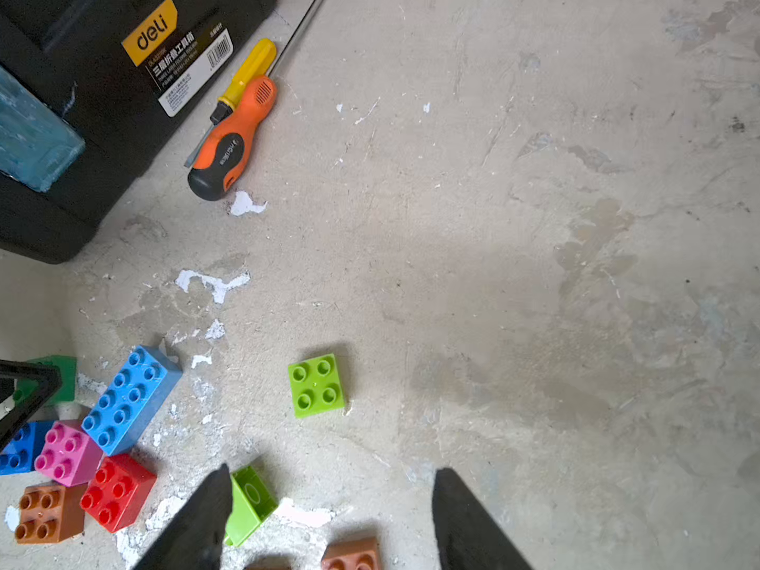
<question>does the pink brick at <65, 452> fall within 30 cm of gripper tips</question>
<answer>Yep</answer>
<question>does the thinner yellow-handled screwdriver at <249, 72> fall within 70 cm of gripper tips</question>
<answer>Yep</answer>
<question>does the orange-handled screwdriver at <232, 138> fall within 10 cm of gripper tips</question>
<answer>Nope</answer>
<question>does the small red brick at <117, 490> fall within 12 cm of gripper tips</question>
<answer>Nope</answer>
<question>does the upright lime brick at <316, 384> fall within 6.8 cm of gripper tips</question>
<answer>Nope</answer>
<question>does the long light-blue brick at <131, 397> fall within 10 cm of gripper tips</question>
<answer>Nope</answer>
<question>What's the remaining forward stroke to the tipped lime brick at <252, 504>? Report lengths in centimetres. A rough figure will do.</question>
<answer>7 cm</answer>
